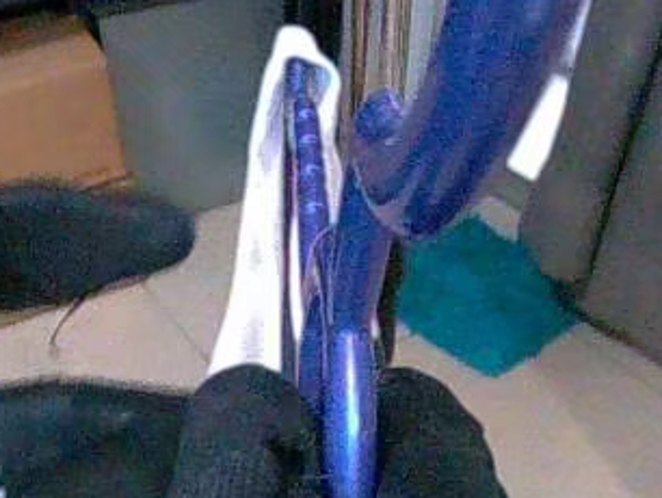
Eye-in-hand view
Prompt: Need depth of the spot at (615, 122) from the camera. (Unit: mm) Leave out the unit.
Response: 1087

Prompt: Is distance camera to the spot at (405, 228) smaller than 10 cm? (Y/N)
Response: Y

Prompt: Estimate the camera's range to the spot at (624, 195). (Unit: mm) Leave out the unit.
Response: 1132

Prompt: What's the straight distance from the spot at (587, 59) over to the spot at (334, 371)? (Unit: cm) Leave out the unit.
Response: 108.2

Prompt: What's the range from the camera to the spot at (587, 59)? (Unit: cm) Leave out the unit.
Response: 109.0

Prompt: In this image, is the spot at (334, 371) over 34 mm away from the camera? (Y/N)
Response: Y

